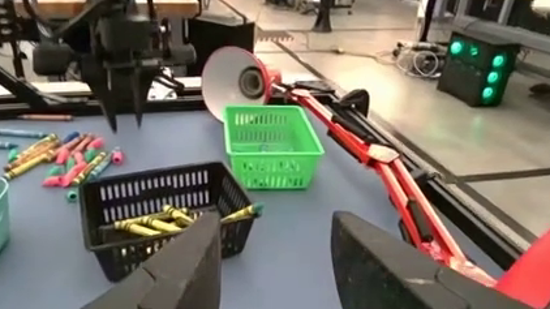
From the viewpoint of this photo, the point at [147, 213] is 44.3 centimeters away.
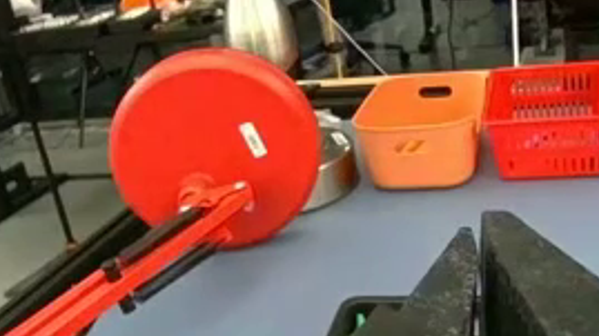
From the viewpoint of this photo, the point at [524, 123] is 54.0 centimeters away.
